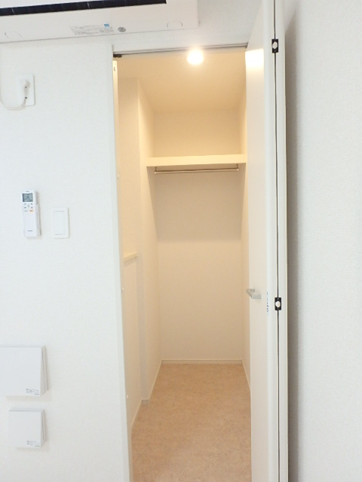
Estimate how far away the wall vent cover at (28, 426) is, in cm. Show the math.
Edge pixels: (26, 409), (26, 448)
True span ≈ 16.0 cm
Apparent span = 448 - 409 = 39 px
Focal length ≈ 290 px
Distance = focal length × true span / apparent span = 290 × 16.0 / 39 = 119.0 cm
